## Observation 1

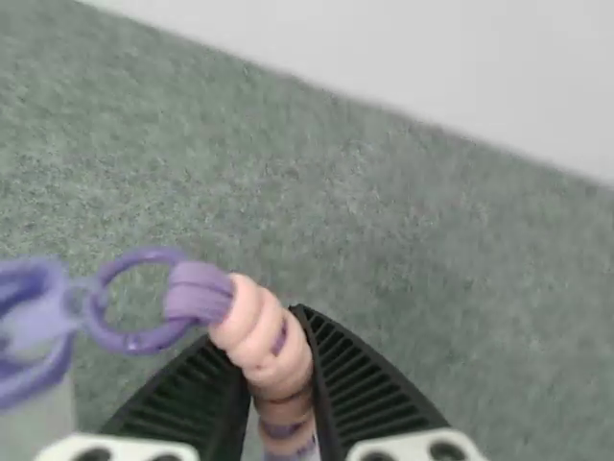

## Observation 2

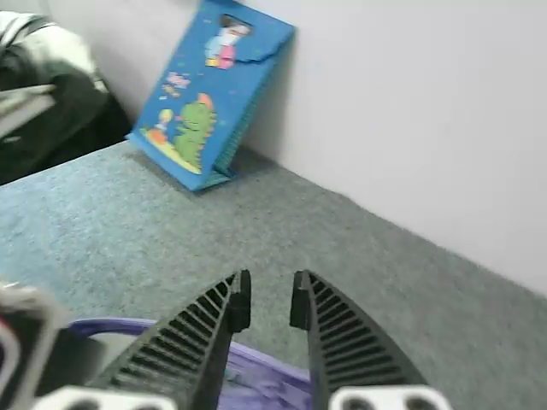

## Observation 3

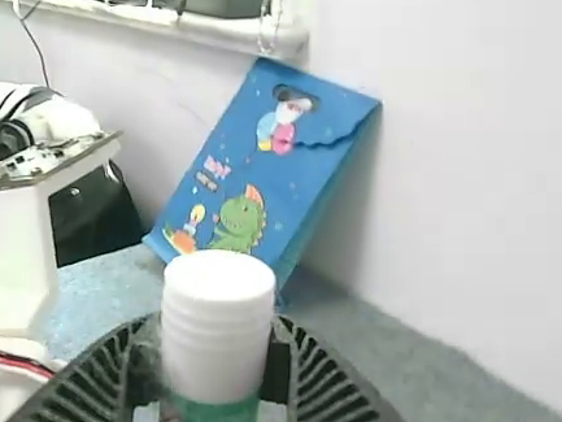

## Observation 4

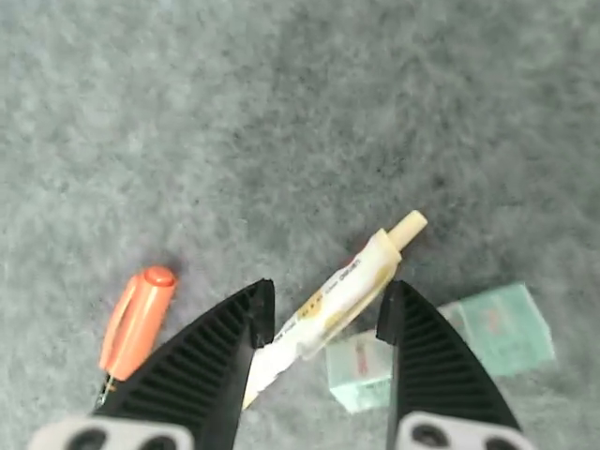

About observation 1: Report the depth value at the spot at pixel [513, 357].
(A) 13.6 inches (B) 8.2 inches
(A) 13.6 inches

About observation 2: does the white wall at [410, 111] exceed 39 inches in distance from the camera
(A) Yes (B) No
(B) No

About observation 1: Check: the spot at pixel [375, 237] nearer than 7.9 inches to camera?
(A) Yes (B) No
(B) No

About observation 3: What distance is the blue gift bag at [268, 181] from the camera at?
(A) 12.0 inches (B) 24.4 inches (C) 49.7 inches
(B) 24.4 inches

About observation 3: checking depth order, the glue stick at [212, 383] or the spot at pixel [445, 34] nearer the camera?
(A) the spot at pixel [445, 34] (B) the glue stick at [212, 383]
(B) the glue stick at [212, 383]

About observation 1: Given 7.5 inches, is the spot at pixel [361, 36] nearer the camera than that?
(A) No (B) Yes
(A) No

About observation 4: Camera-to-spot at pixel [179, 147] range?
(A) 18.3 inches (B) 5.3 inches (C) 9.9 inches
(B) 5.3 inches

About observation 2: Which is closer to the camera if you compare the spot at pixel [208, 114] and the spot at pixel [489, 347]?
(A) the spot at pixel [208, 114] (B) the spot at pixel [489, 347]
(B) the spot at pixel [489, 347]

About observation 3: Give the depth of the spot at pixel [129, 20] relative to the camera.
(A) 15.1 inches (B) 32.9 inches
(B) 32.9 inches

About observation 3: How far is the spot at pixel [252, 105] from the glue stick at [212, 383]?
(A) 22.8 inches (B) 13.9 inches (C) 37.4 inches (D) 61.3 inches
(A) 22.8 inches

